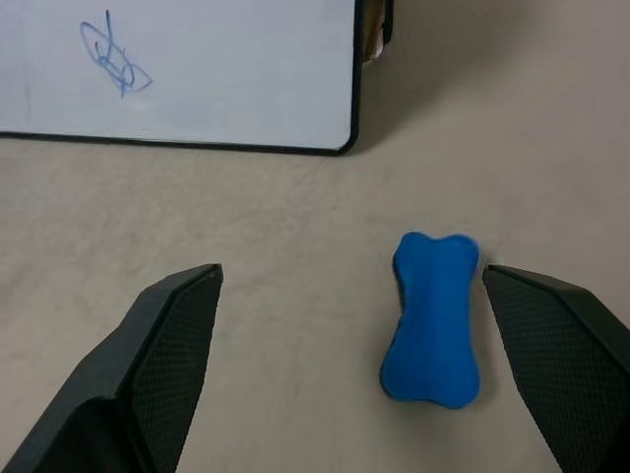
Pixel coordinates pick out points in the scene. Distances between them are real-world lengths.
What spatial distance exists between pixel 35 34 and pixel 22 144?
0.243ft

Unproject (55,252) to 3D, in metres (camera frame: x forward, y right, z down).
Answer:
(0.206, -0.136, 0.009)

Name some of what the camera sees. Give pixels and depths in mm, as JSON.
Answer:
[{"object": "scribble", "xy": [113, 54], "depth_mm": 203}, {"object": "bright blue bone-shaped block", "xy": [433, 317], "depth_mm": 165}]

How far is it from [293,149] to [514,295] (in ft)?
0.52

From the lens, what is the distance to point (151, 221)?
0.21 meters

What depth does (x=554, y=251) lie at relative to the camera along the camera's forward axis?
181 mm

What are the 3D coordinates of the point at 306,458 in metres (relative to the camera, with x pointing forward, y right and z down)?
(0.150, -0.001, 0.087)

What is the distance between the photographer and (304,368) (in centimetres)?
16.7

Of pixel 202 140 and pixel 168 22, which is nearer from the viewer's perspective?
pixel 168 22

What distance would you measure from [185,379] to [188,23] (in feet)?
0.58

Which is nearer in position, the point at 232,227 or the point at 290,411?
the point at 290,411

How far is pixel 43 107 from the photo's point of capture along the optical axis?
226 mm

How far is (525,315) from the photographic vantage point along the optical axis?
84 mm

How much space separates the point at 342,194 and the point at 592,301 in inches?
5.63

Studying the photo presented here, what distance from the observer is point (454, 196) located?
0.20 metres

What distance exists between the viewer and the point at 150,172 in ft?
0.74

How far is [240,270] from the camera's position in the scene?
192mm

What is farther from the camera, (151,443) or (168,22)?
(168,22)
